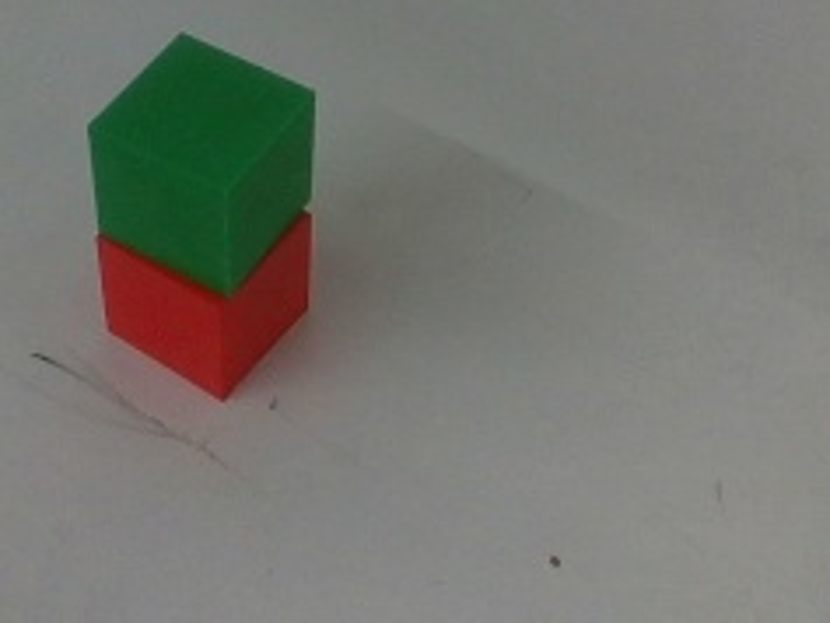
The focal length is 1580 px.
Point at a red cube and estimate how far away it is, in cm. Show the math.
Position in the image: (197, 330)
Opposite edges: (110, 324), (305, 301)
Size in pixels = sqrt((305 - 110)**2 + (324 - 301)**2) = 196 px
Real size ~ 6.7 cm
Depth = focal length * real size / size in pixels = 1580 * 6.7 / 196 = 54.0 cm
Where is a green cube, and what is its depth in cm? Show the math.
Position in the image: (197, 134)
Opposite edges: (152, 256), (248, 65)
Size in pixels = sqrt((248 - 152)**2 + (256 - 65)**2) = 214 px
Real size ~ 6.7 cm
Depth = focal length * real size / size in pixels = 1580 * 6.7 / 214 = 49.5 cm
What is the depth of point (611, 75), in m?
0.638
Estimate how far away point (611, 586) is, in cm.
48.2
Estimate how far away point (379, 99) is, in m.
0.627
